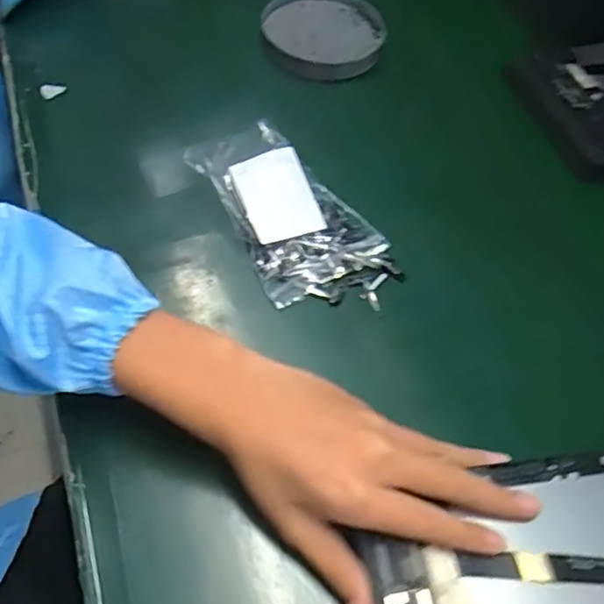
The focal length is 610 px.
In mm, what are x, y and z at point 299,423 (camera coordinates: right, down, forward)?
(-1, 61, 302)

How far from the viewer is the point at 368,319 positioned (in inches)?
16.44

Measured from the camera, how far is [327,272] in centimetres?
42.8

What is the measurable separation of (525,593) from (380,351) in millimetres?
165

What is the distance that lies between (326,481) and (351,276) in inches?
7.19

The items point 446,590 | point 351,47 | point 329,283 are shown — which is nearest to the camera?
point 446,590

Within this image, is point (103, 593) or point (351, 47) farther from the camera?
point (351, 47)

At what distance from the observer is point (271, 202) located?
434 millimetres

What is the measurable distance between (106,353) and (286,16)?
0.420 metres

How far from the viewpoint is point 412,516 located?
0.294m

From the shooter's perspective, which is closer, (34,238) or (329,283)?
(34,238)

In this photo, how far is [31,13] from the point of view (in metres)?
0.587

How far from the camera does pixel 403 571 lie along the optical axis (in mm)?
299

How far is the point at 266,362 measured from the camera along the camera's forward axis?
0.323 m

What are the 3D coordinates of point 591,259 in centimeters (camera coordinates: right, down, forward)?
(29.9, -4.3, 63.0)

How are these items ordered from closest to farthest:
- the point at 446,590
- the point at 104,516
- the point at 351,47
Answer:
the point at 446,590 < the point at 104,516 < the point at 351,47

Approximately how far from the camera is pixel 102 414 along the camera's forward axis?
1.164 feet

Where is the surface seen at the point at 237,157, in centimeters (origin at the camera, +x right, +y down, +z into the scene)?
(-4.9, -10.8, 45.6)

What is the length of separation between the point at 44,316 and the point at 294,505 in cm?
15.7

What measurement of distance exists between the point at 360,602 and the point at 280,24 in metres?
0.504

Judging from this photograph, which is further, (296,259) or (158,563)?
(296,259)

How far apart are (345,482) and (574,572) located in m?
0.134

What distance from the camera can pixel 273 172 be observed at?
44.0cm
